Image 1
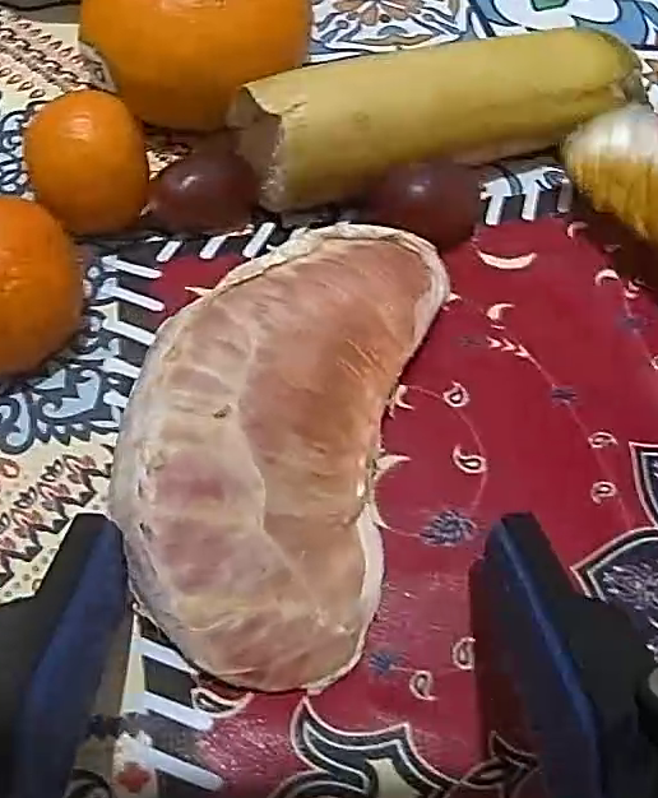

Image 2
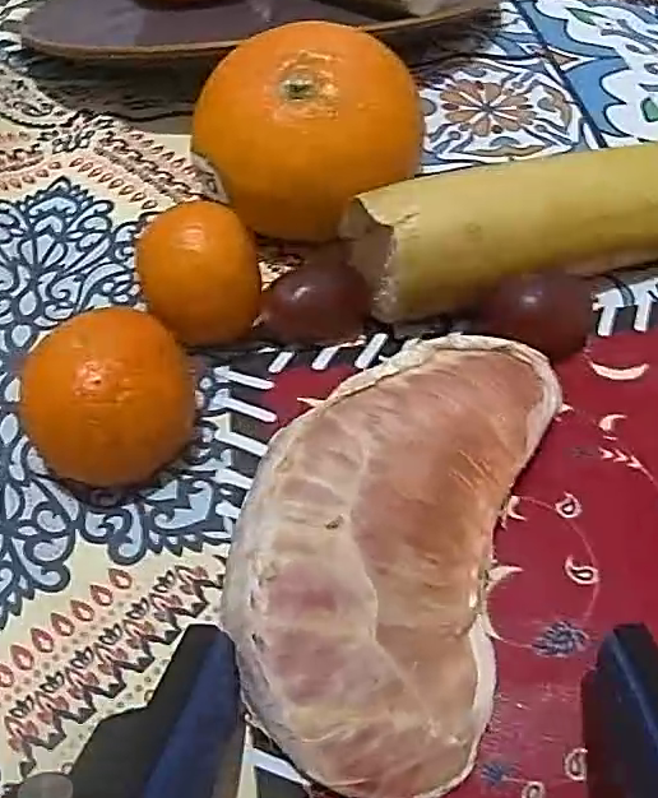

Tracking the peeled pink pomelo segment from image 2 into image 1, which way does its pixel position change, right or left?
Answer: left
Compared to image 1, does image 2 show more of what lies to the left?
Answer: yes
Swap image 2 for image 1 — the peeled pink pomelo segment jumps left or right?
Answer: left
